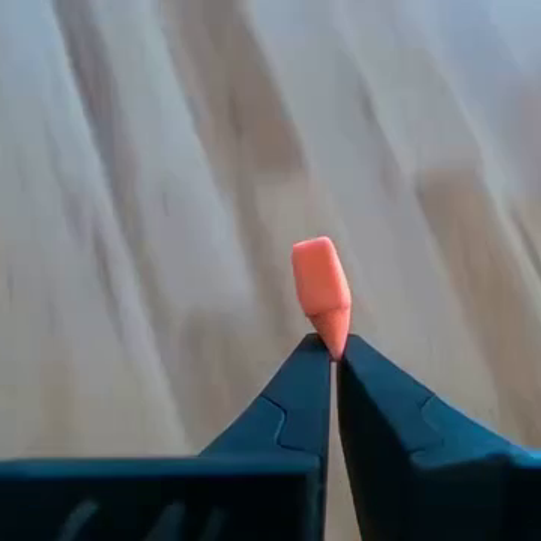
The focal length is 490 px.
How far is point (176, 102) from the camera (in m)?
0.22
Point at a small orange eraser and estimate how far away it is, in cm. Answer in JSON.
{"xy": [320, 281], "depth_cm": 10.2}
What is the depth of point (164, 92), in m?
0.22
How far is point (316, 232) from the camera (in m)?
0.22
